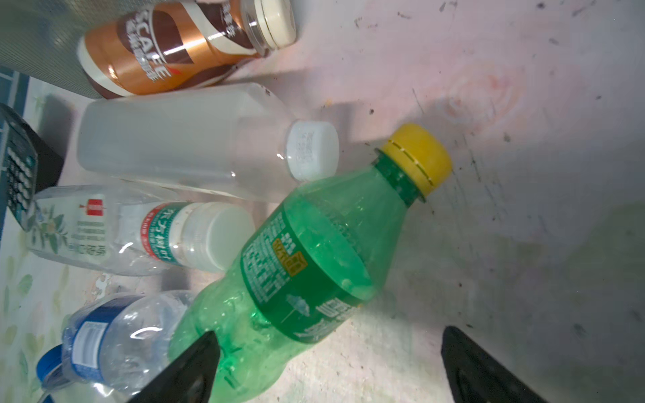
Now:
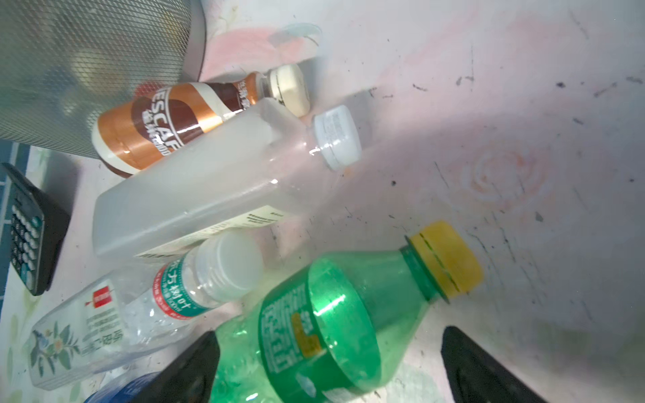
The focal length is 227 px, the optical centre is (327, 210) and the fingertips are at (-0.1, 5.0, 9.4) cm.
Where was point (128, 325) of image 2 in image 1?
[112, 246]
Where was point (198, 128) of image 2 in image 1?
[183, 50]
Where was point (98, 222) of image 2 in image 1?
[86, 134]
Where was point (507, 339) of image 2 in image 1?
[466, 254]
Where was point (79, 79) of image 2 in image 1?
[69, 3]
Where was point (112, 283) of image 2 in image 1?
[106, 200]
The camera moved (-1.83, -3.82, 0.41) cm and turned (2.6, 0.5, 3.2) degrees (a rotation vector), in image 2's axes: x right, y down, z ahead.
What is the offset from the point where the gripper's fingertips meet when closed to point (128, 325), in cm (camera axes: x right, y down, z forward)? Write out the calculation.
In image 1: (112, 246)
Lens distortion: small, but non-square pixels can throw off triangulation
Depth by eye ≈ 14.4 cm
Right of the camera ≈ -12.7 cm
Down from the camera ≈ 6.8 cm
From the fingertips = (right, down, depth) - fingertips = (-12.7, 6.8, 14.4) - (-0.1, 5.0, 9.4) = (-12.6, 1.8, 5.0) cm
Is that point where the fingertips would close? no
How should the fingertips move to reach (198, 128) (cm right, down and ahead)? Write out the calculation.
In image 1: (183, 50)
Lens distortion: small, but non-square pixels can throw off triangulation
Depth by eye ≈ 15.8 cm
Right of the camera ≈ -9.0 cm
Down from the camera ≈ -5.4 cm
From the fingertips = (right, down, depth) - fingertips = (-9.0, -5.4, 15.8) - (-0.1, 5.0, 9.4) = (-8.9, -10.4, 6.4) cm
Is that point where the fingertips would close? no
